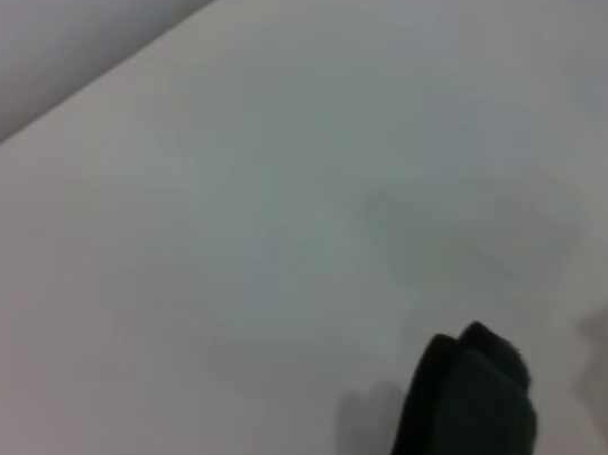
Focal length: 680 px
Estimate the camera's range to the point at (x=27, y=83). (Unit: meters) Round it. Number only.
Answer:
0.37
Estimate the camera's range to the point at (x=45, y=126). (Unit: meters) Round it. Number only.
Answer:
0.34
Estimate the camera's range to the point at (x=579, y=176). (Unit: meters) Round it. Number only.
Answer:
0.34
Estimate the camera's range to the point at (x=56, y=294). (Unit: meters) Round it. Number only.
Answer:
0.28
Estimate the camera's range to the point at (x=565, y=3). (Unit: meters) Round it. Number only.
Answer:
0.43
